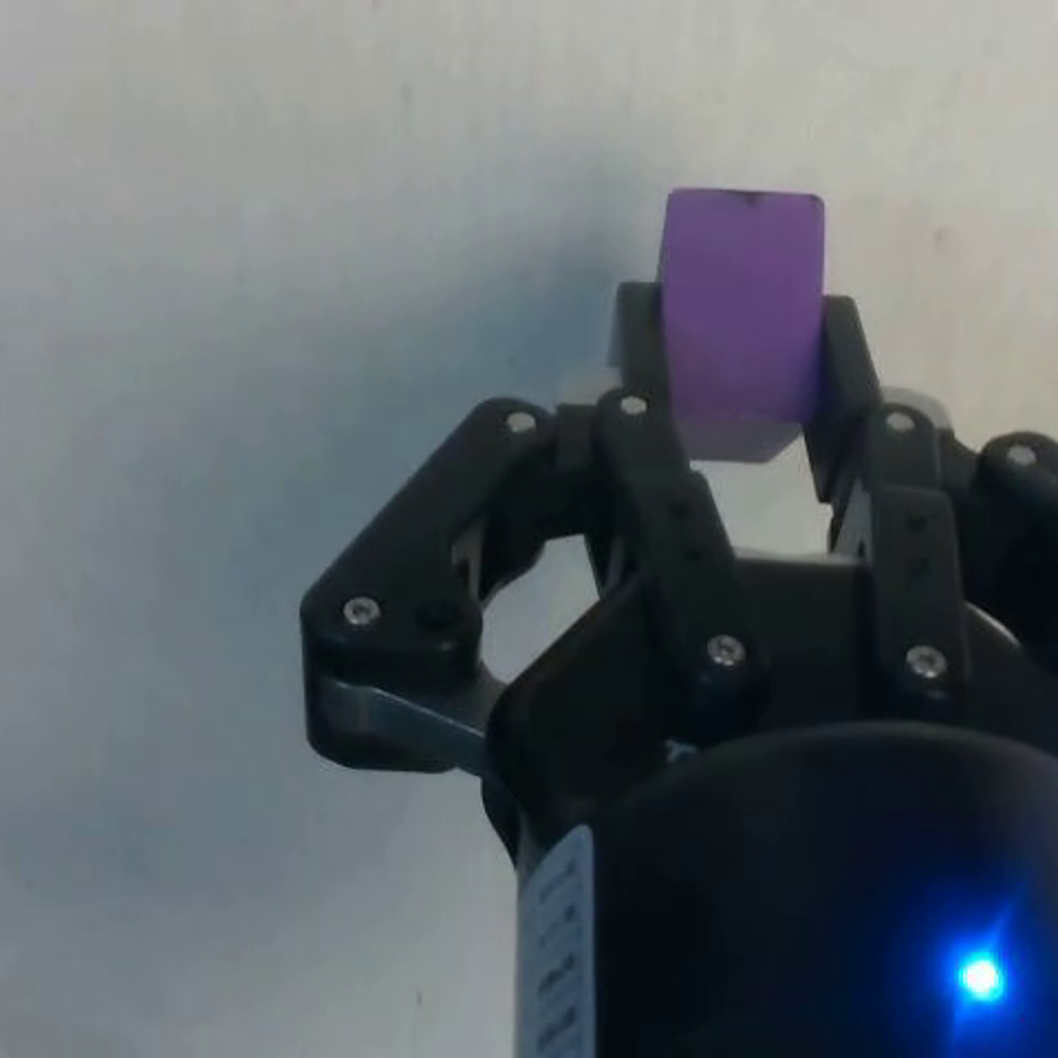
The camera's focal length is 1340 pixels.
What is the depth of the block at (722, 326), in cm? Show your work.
Physical size ≈ 2.4 cm
Opposite edges: (662, 326), (821, 326)
Apparent size = 821 - 662 = 159 px
Distance from the camera = focal length · physical size / apparent size = 1340 · 2.4 / 159 = 20.2 cm
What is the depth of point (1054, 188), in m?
0.31
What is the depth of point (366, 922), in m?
0.45
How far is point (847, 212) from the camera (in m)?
0.31
